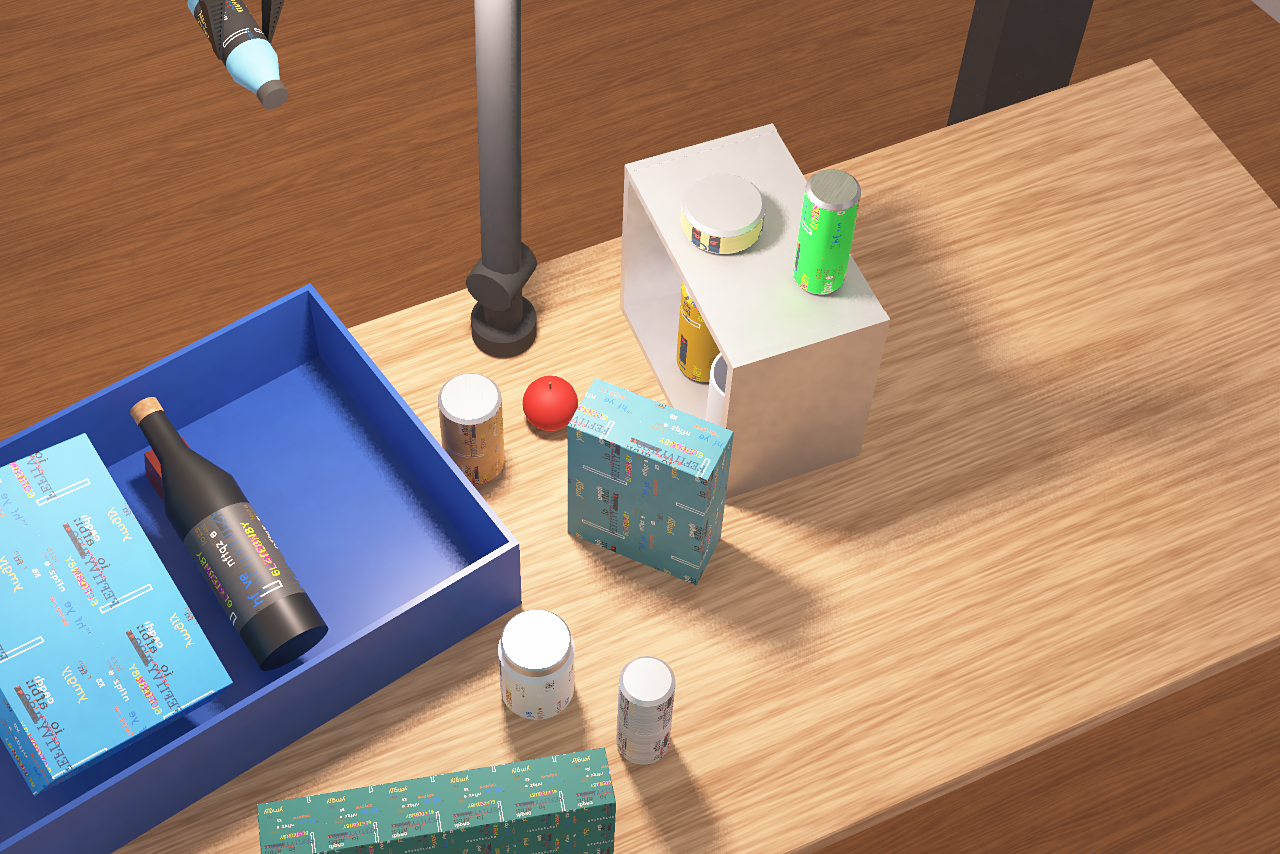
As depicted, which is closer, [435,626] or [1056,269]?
[435,626]

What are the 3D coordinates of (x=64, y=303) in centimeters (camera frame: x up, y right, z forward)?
(20.6, -95.8, 319.6)

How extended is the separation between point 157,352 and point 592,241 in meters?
0.754

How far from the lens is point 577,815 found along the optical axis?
5.460 feet

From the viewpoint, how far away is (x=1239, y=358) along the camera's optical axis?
219.7cm

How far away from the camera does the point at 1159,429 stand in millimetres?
2137

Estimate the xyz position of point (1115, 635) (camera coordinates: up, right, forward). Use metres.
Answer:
(-0.216, 0.492, 1.985)

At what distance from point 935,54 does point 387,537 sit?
1.952 m

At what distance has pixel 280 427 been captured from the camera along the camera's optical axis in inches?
82.59

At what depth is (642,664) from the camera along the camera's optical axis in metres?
1.798

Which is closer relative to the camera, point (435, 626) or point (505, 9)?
point (505, 9)

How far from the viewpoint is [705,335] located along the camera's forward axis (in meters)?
2.064

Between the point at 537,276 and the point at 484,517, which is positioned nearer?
the point at 484,517

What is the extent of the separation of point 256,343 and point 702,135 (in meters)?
1.549

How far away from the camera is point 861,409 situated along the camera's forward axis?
6.645ft

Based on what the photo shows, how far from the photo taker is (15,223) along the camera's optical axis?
3.291 metres

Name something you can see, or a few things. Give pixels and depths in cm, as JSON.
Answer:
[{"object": "bottle", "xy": [231, 547], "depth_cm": 186.9}]

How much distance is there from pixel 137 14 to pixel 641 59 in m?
0.947
